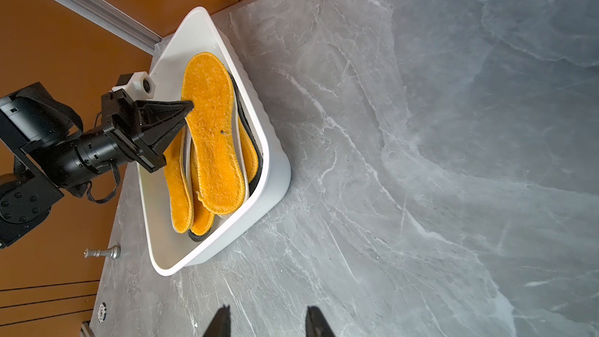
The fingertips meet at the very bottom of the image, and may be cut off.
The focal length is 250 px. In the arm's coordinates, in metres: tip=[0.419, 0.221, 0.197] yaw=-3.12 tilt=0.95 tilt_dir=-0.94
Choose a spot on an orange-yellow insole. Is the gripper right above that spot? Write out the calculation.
Orange-yellow insole: pixel (206, 80)
Where the gripper would land: (394, 281)
Offset right in the image ≈ -0.209 m
Offset up in the image ≈ 0.248 m
Image right, in the arm's axes = (cos(yaw), sin(yaw)) = (cos(-3.12), sin(-3.12)) = (-1.000, -0.022)
Image up, in the arm's axes = (-sin(yaw), cos(yaw)) = (0.022, -1.000)
Move = offset right · image right + offset up · image up = -0.209 · (-1.000, -0.022) + 0.248 · (0.022, -1.000) = (0.214, -0.243) m
New position = tip + move = (0.419, 0.221) + (0.214, -0.243) = (0.633, -0.022) m
Distance to move = √(0.214² + (-0.243)²) = 0.324 m
Lined up (within 0.02 m)? 0.324 ≥ 0.02, so no
